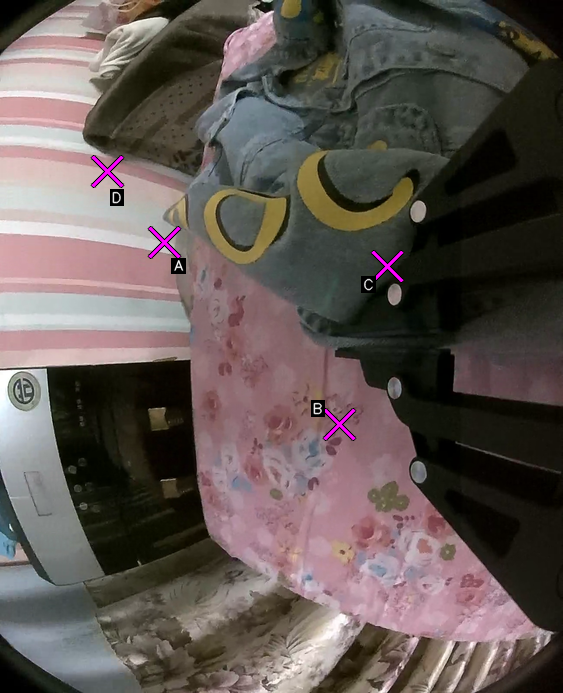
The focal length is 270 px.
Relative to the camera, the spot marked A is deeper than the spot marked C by 63.2 cm.
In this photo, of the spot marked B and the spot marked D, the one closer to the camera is the spot marked B.
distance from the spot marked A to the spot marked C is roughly 79.4 cm
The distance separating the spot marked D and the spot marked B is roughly 86.4 cm.
